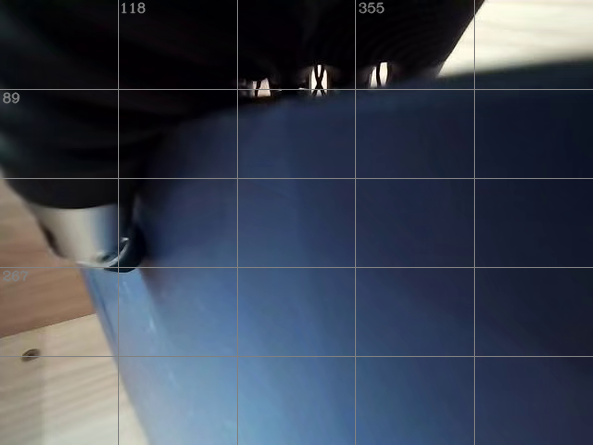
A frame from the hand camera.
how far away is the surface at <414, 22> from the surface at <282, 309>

6.6 centimetres.

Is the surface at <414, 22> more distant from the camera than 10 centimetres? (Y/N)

N.

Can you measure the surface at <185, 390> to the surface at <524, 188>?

12.5 centimetres.

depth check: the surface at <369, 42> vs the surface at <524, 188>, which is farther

The surface at <369, 42>.

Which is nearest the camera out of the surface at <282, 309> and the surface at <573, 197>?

The surface at <573, 197>.

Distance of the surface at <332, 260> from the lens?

5.5 centimetres.

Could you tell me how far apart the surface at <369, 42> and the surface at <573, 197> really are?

4.8 centimetres.

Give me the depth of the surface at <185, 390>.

11.6 centimetres.

